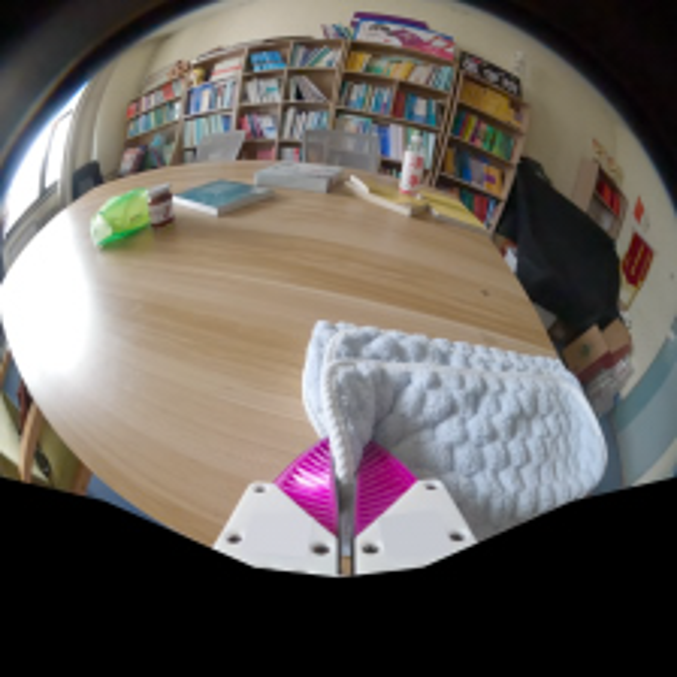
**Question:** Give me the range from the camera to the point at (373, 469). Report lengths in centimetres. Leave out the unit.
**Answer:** 11.4

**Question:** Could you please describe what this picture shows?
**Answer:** A gripper with pink fingers holds the edge of a pale blue textured towel on a wooden table, with books and other items on the table and full bookshelves along the wall behind.

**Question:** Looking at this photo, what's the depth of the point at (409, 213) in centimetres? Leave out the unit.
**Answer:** 58.4

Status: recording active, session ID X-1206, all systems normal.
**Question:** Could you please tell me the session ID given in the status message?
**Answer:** The session ID is X-1206.

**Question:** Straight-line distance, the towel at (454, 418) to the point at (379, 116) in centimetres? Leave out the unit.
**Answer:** 208.9

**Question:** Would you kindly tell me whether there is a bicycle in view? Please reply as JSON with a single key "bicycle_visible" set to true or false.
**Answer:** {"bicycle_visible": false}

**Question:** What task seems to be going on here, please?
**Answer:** Folding a towel

